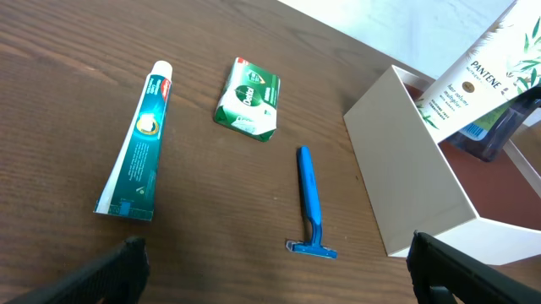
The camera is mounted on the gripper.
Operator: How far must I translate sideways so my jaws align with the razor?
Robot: 0.030 m to the right
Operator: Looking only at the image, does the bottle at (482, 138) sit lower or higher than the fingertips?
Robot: higher
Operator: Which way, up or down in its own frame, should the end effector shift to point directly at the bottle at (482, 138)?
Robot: down
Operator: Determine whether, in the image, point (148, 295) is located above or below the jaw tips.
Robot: below
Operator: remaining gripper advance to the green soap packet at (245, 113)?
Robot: about 0.172 m
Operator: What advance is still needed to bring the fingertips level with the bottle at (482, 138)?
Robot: about 0.214 m
